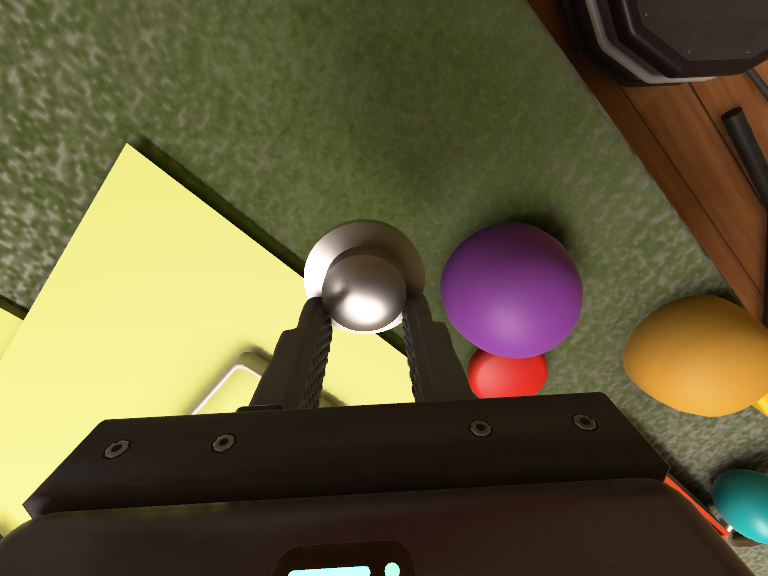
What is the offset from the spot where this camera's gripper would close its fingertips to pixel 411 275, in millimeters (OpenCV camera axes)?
(21, -18, -6)

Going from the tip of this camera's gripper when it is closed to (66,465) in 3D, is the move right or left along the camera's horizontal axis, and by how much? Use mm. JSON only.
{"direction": "left", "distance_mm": 51}

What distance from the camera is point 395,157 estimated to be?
0.23 m

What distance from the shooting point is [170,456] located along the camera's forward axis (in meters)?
0.07

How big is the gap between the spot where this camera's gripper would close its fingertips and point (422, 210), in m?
0.12

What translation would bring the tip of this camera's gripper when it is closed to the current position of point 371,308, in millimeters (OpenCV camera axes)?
(3, -3, -18)

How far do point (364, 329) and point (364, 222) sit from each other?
4.7 cm

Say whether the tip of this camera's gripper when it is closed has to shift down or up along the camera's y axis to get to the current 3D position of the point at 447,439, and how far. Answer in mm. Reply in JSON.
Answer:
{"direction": "down", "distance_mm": 17}

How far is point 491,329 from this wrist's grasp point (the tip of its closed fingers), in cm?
10.2

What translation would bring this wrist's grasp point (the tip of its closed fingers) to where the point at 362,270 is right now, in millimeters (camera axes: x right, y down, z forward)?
(0, -19, -25)

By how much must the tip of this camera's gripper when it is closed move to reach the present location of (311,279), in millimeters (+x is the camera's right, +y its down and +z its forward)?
(-25, -16, -6)

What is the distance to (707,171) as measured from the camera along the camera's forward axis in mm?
1006

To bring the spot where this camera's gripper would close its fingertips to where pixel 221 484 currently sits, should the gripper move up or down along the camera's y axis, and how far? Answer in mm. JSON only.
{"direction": "down", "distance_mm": 22}

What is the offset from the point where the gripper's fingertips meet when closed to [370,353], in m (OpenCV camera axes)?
(-0.003, 0.042, 0.121)

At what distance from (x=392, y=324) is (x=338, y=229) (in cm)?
5.3

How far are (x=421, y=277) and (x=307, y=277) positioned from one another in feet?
0.17

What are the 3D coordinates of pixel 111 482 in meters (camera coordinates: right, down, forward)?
(-0.048, 0.034, 0.060)

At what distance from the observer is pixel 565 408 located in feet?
0.23

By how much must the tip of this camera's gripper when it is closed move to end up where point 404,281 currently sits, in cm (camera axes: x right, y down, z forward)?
(1.8, -1.5, -0.6)

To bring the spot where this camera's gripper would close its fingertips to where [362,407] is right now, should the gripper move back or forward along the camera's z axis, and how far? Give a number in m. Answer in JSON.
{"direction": "back", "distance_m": 0.089}
